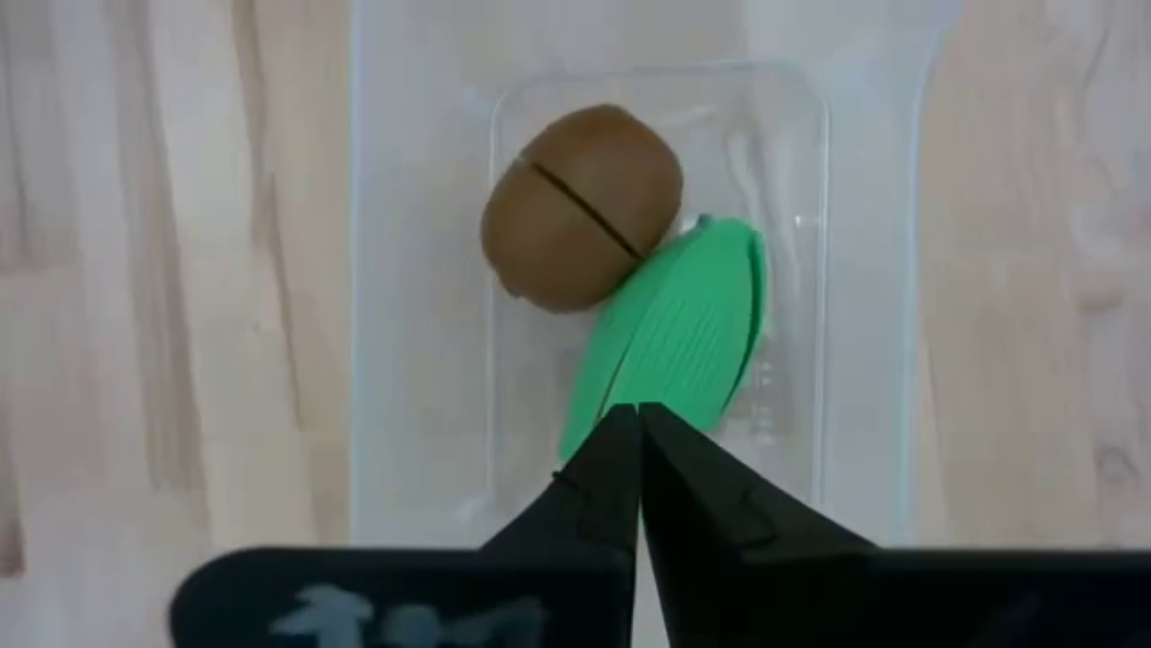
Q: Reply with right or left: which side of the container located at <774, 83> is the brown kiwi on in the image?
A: Left
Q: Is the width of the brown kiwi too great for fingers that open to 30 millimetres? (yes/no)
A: Yes
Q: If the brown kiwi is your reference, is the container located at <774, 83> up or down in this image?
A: Up
